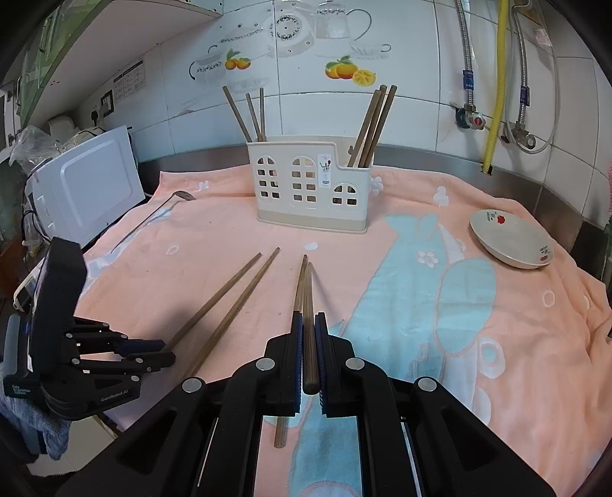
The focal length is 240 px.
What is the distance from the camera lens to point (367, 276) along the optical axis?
287 millimetres

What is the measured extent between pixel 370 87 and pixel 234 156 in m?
0.336

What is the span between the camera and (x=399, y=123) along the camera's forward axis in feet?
1.264

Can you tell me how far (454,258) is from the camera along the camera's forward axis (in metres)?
0.305

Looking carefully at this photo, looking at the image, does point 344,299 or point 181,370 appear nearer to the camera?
point 181,370

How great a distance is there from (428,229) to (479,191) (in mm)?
166

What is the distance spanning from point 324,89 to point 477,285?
1.445ft

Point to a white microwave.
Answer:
(84, 184)

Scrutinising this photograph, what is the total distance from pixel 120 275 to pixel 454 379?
18.83 inches

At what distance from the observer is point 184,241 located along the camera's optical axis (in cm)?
37.4

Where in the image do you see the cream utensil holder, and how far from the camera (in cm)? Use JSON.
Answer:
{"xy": [310, 191], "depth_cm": 34.3}

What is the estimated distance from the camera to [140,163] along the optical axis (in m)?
0.565

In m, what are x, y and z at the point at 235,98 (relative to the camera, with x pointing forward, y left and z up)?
(0.423, 0.157, 0.364)

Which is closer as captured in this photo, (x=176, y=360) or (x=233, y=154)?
(x=176, y=360)

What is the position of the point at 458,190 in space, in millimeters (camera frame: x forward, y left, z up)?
(392, -313, 143)

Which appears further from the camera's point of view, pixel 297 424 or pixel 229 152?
pixel 229 152

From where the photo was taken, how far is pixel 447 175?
15.37 inches

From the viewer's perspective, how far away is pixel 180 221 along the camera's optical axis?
0.425 metres

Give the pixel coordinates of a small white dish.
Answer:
(509, 241)

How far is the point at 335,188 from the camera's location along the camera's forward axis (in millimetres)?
330
